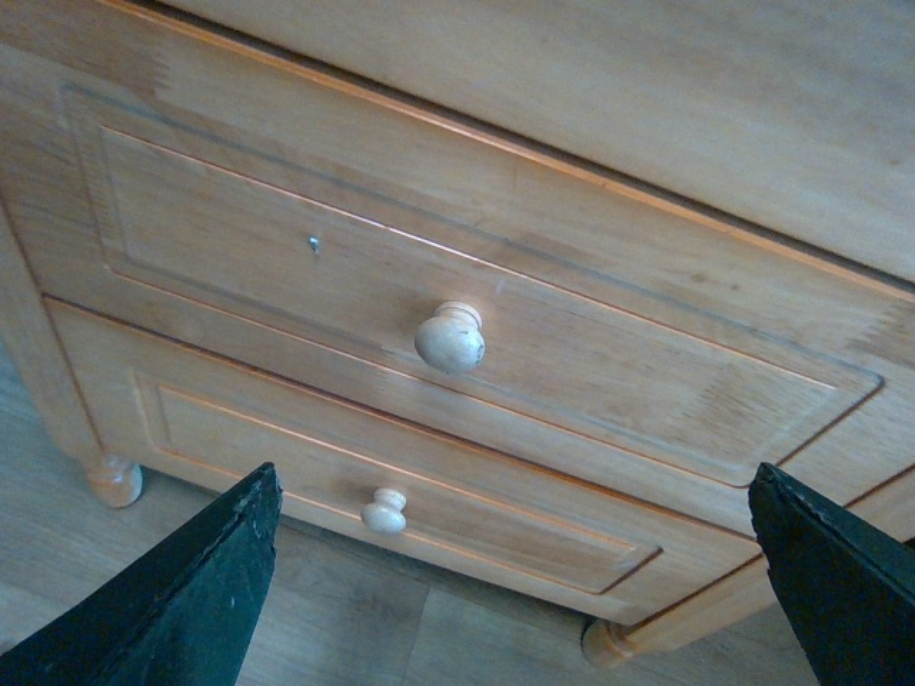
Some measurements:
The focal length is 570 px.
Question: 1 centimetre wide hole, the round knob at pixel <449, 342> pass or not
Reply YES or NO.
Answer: NO

